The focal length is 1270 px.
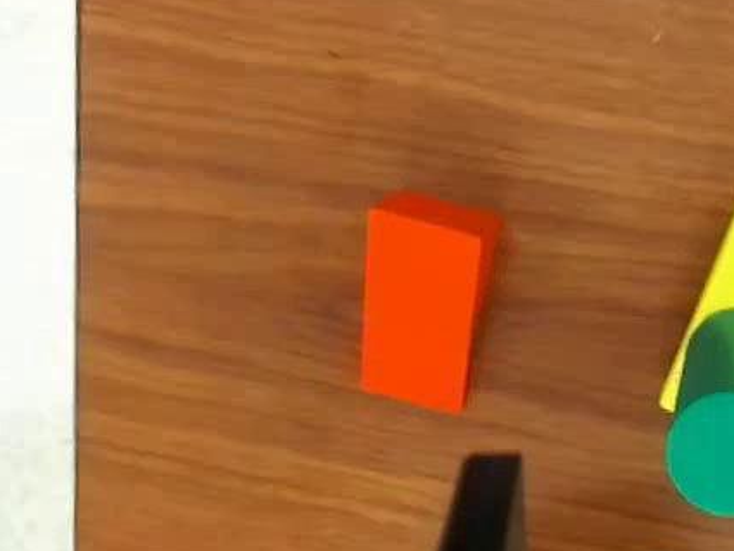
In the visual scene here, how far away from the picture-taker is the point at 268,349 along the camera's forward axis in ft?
1.283

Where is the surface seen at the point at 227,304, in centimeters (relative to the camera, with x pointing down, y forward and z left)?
(0.9, 39.2, 3.9)

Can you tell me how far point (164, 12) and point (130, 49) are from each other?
0.015 metres

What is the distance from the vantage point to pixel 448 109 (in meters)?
0.352

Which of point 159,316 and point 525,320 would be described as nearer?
point 525,320

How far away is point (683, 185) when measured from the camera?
334 mm

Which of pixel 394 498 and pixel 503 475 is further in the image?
pixel 394 498

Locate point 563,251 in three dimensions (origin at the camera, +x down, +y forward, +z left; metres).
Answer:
(-0.007, 0.351, -0.054)

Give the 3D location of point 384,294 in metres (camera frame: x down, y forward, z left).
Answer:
(0.005, 0.355, -0.005)

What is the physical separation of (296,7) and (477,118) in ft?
0.186

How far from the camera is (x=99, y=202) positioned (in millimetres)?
397

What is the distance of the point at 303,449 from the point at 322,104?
10.5 cm

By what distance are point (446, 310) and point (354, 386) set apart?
0.159ft

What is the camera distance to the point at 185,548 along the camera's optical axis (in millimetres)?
420

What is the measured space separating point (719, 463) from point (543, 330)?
0.093 meters

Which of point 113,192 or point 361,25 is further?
point 113,192

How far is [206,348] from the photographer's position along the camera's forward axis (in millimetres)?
398

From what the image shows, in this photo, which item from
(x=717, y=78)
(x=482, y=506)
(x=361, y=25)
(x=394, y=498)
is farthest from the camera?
(x=394, y=498)

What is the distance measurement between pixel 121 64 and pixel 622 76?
0.141 m

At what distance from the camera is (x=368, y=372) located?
1.229 feet

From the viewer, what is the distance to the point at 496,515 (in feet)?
0.440

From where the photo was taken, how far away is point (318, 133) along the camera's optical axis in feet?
1.204

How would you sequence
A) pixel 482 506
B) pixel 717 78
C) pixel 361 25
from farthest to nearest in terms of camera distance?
1. pixel 361 25
2. pixel 717 78
3. pixel 482 506
